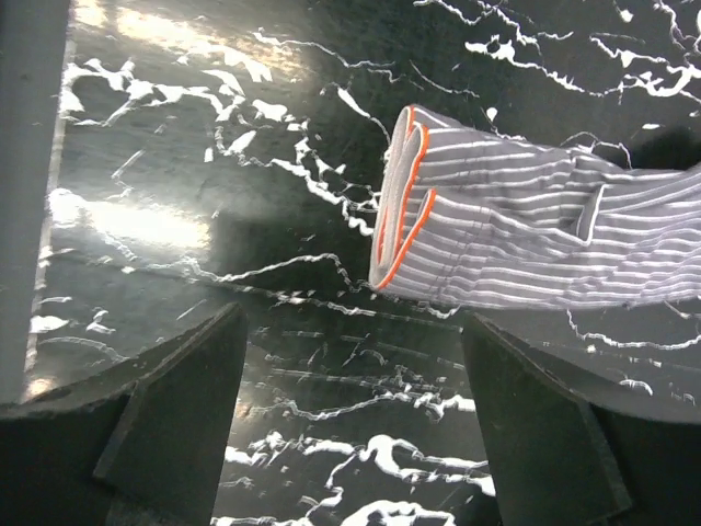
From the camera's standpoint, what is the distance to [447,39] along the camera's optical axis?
0.208 meters

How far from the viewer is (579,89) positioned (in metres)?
0.224

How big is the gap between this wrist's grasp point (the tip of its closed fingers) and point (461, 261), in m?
0.067

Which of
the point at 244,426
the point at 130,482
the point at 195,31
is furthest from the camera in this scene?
the point at 244,426

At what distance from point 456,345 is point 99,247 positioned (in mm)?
184

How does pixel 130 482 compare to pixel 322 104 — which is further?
pixel 322 104

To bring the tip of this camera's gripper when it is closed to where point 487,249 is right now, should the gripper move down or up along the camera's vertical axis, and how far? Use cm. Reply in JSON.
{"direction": "up", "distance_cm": 2.7}

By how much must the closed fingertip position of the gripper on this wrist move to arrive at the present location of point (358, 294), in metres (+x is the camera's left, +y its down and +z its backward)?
(-0.004, -0.006, -0.071)

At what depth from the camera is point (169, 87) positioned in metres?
0.190

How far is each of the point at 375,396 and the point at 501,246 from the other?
10.4 cm

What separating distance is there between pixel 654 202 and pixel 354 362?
0.527 feet

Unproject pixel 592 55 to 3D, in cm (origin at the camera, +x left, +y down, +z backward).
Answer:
(-12.4, -11.1, -22.2)

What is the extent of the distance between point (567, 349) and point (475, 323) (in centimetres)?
14.5

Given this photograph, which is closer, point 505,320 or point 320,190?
point 320,190

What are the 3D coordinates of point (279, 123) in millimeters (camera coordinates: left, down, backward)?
(35, -68, -201)

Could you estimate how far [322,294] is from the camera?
0.217 meters

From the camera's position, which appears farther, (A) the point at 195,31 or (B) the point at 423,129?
(A) the point at 195,31

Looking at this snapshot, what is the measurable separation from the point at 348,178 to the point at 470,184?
6.1 centimetres

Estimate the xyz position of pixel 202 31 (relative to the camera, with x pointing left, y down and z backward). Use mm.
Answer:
(68, -105, -189)

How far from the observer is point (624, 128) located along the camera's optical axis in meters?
0.232

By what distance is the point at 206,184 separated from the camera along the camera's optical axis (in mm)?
199

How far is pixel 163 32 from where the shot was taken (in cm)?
18.7

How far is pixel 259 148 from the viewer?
0.659 ft

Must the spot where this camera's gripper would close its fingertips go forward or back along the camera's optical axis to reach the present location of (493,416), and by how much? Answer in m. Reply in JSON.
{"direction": "back", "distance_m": 0.035}

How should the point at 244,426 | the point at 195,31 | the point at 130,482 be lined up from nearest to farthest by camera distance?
the point at 130,482, the point at 195,31, the point at 244,426

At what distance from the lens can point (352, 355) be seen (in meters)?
0.224

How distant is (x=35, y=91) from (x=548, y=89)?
24.2cm
